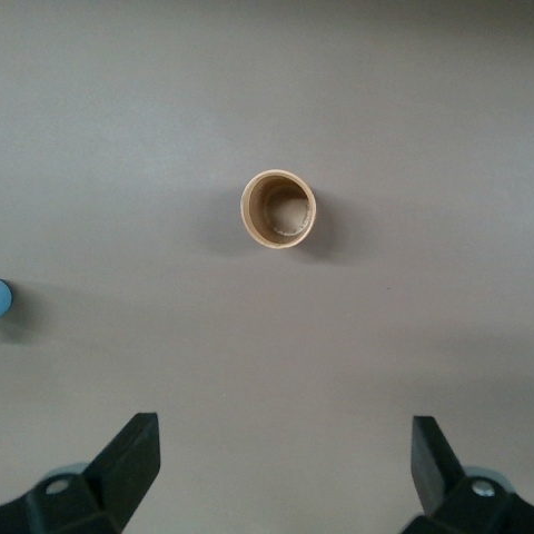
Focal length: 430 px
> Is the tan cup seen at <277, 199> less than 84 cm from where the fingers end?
yes
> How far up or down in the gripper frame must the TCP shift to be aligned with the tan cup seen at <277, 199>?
up by 10.3 cm
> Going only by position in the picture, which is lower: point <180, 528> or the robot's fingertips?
point <180, 528>
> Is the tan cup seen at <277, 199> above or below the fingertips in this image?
above
